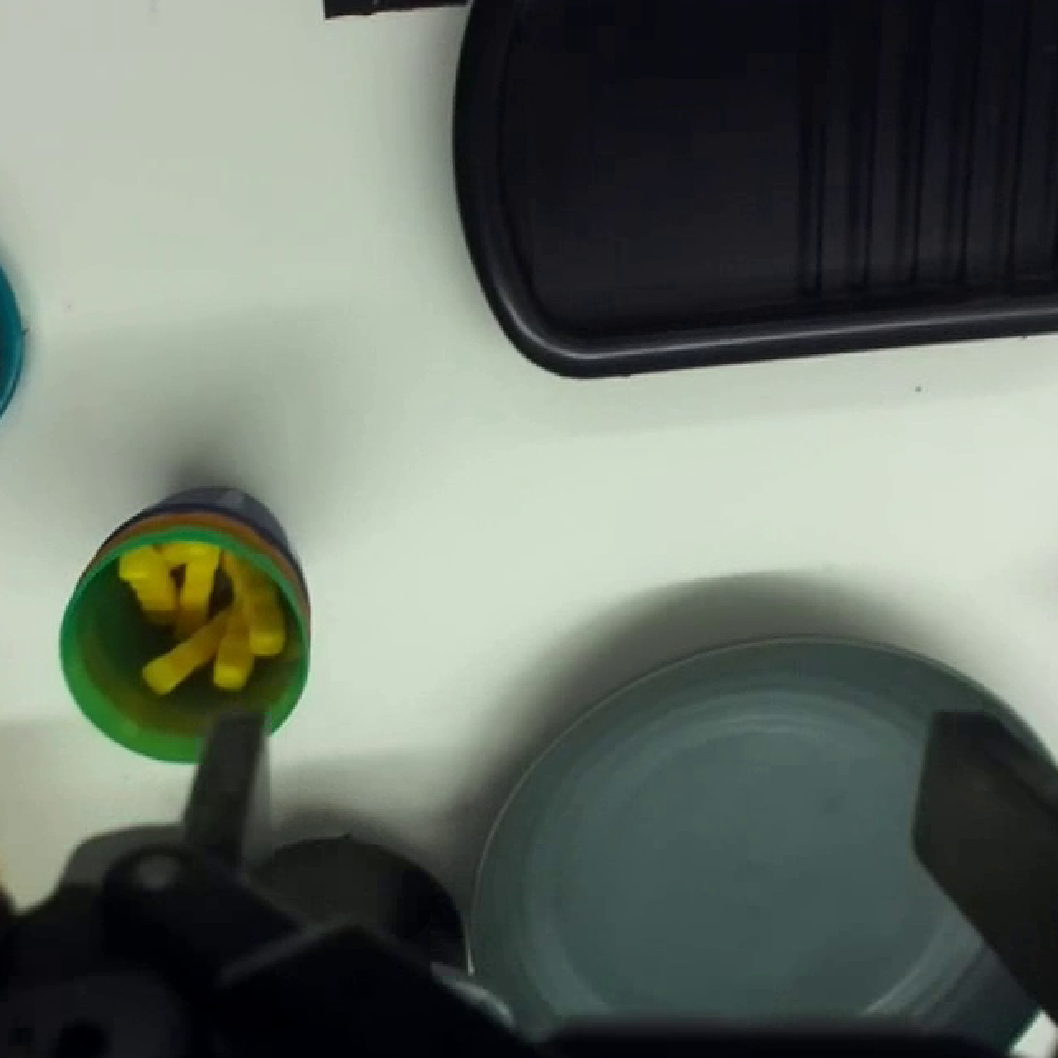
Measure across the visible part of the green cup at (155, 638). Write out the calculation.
True size ≈ 8.3 cm
Edge pixels: (64, 673), (304, 583)
Size in the image = √((304 - 64)² + (673 - 583)²) = 256 px
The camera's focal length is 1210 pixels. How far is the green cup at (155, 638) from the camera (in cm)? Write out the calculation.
Depth = focal length · true size / size in the image = 1210 · 8.3 / 256 = 39.2 cm
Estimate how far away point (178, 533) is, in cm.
37.4
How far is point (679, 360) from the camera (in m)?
0.438
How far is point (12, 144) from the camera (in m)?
0.439
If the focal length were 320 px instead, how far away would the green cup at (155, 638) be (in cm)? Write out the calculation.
Depth = focal length · true size / size in the image = 320 · 8.3 / 256 = 10.4 cm
